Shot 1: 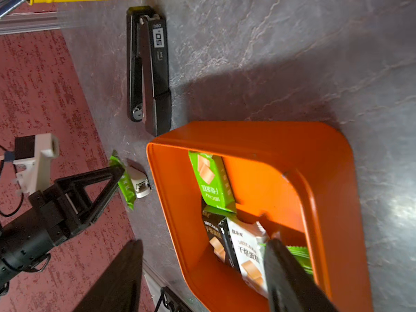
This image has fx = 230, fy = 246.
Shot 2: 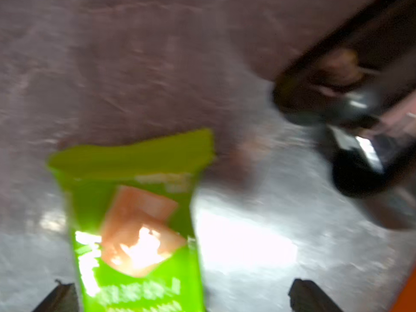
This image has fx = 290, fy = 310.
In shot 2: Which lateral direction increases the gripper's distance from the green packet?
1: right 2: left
1: right
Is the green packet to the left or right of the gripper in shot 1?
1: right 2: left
2: left
